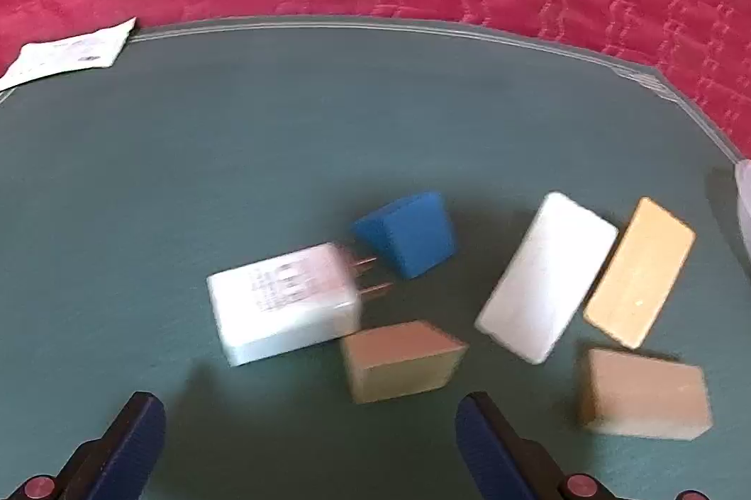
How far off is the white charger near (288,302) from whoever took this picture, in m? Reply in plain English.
The white charger near (288,302) has a depth from the camera of 0.135m.

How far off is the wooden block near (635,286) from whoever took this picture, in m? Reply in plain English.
The wooden block near (635,286) has a depth from the camera of 0.144m.

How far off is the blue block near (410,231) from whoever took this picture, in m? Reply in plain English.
The blue block near (410,231) has a depth from the camera of 0.168m.

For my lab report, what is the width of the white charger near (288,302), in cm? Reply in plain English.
The physical width of the white charger near (288,302) comes out to 3.1cm.

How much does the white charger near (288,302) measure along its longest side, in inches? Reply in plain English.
A ruler laid along the white charger near (288,302) would read about 1.8in.

